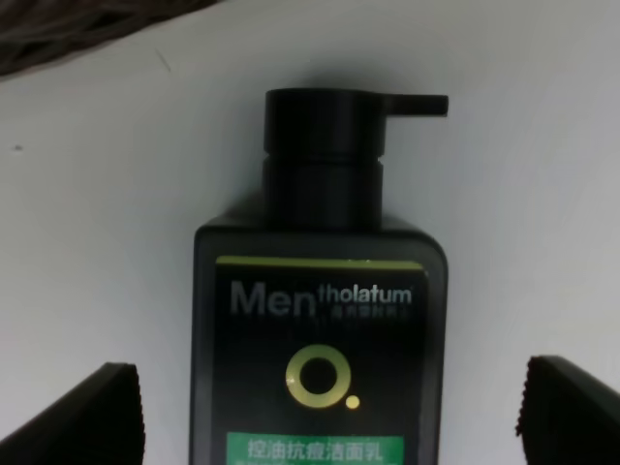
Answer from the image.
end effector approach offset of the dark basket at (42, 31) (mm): 58
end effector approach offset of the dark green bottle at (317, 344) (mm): 18
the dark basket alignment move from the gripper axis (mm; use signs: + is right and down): -72, -65
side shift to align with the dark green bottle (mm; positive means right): -3
